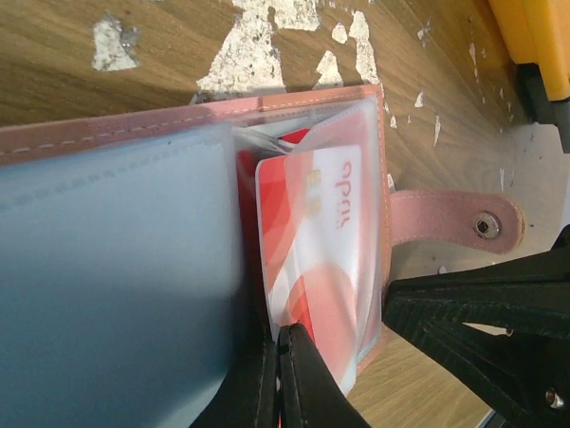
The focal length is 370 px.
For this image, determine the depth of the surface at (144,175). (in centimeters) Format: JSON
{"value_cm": 6.9}

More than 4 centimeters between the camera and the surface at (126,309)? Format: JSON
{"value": true}

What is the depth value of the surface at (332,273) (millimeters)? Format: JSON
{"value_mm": 110}

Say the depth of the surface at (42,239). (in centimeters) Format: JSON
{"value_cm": 5.7}

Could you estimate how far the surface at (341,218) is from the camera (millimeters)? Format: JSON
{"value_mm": 111}

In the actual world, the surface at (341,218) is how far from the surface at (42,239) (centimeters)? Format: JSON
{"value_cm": 7.7}

